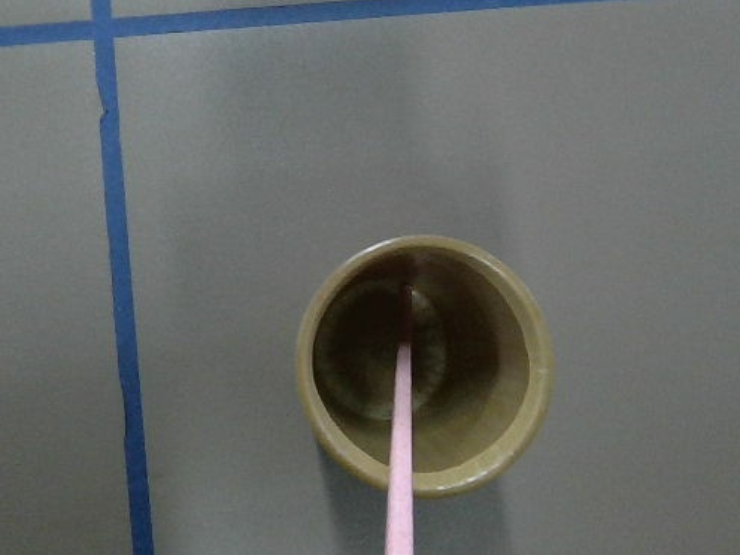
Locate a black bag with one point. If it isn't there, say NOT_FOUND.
NOT_FOUND

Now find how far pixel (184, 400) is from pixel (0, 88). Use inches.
About 7.1 inches.

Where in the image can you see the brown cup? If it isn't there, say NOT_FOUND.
(424, 366)

